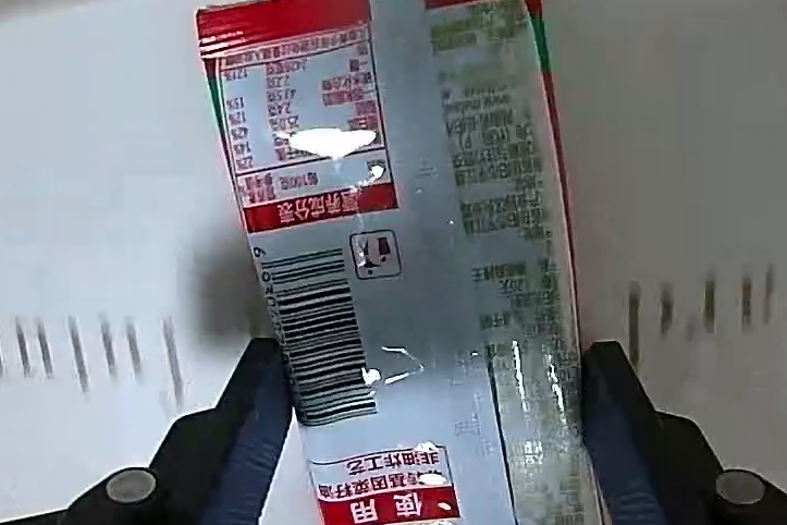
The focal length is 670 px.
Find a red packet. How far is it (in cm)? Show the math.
Pixel: (406, 263)
Edge pixels: (276, 337), (572, 278)
Size in the image = √((572 - 276)² + (337 - 278)²) = 302 px
Physical size ≈ 5.1 cm
Depth = focal length · physical size / size in the image = 670 · 5.1 / 302 = 11.3 cm
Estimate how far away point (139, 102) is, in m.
0.120
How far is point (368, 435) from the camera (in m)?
0.114
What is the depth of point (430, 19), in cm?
10.7
